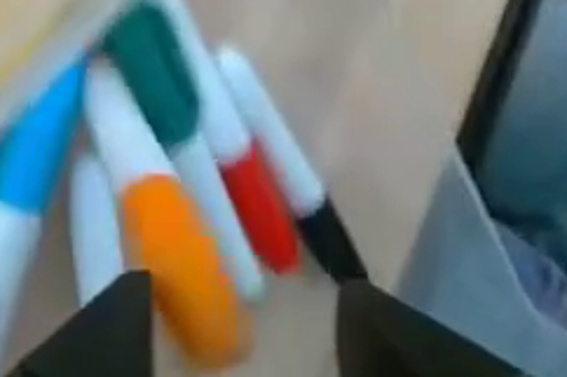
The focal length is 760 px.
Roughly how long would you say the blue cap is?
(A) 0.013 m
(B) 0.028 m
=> (B)
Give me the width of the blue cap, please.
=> 0.011 m.
